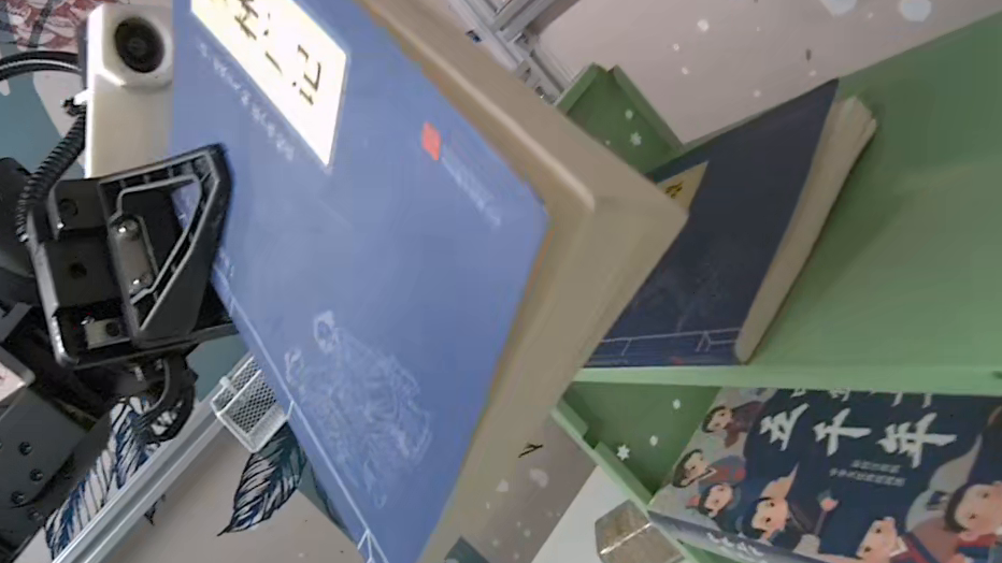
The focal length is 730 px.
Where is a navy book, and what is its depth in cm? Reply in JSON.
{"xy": [742, 230], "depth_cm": 31.6}
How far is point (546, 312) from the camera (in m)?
0.14
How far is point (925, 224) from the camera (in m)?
0.26
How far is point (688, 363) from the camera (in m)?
0.30
